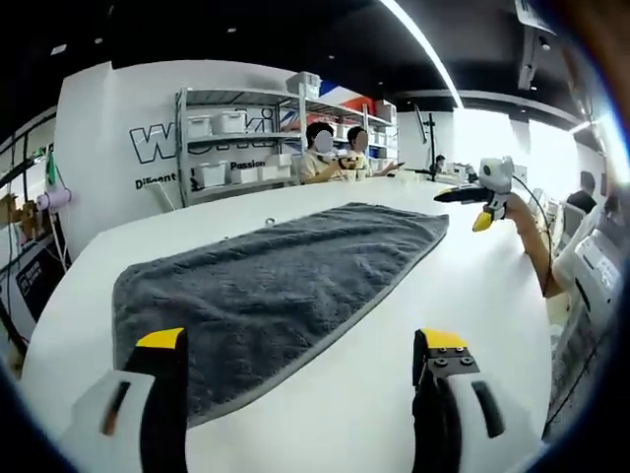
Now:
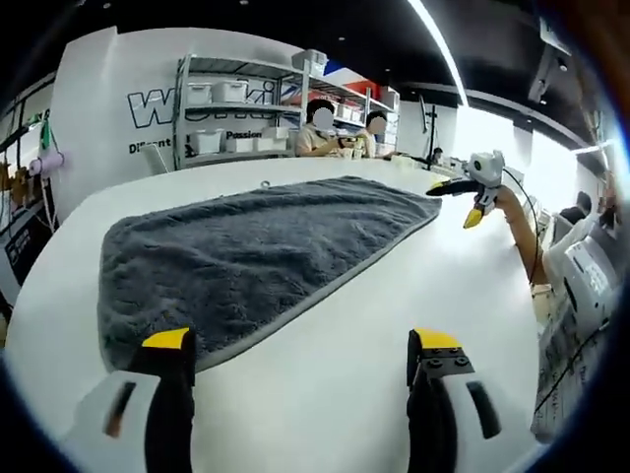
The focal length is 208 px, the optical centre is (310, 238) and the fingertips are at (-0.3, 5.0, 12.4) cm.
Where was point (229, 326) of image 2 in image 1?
[236, 380]
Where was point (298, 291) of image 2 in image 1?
[302, 343]
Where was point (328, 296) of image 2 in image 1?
[332, 344]
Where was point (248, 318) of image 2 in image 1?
[254, 372]
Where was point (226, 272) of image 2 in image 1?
[233, 326]
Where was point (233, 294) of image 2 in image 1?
[240, 348]
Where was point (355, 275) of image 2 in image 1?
[360, 318]
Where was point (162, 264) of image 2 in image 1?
[171, 317]
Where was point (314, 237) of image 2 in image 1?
[318, 282]
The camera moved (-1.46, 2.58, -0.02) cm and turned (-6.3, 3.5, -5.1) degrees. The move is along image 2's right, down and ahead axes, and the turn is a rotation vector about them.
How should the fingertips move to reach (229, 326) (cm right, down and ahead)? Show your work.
Match in image 1: (236, 380)
Lens distortion: too large to triangulate
Depth ≈ 13.2 cm
Right of the camera ≈ -5.8 cm
Down from the camera ≈ 6.3 cm
From the fingertips = (right, down, depth) − fingertips = (-5.8, 6.3, 13.2) − (-0.3, 5.0, 12.4) = (-5.5, 1.3, 0.8) cm
Between the fingers? no
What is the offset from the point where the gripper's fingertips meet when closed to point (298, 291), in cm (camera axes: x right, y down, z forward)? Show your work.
Match in image 1: (302, 343)
Lens distortion: too large to triangulate
Depth ≈ 17.5 cm
Right of the camera = (x − centre x) × depth ÷ focal length = (298 − 310) × 17.5 ÷ 208 = -1.0 cm
Down from the camera = (y − centre y) × depth ÷ focal length = (291 − 238) × 17.5 ÷ 208 = 4.5 cm
From the fingertips = (right, down, depth) − fingertips = (-1.0, 4.5, 17.5) − (-0.3, 5.0, 12.4) = (-0.7, -0.5, 5.1) cm
Between the fingers? no
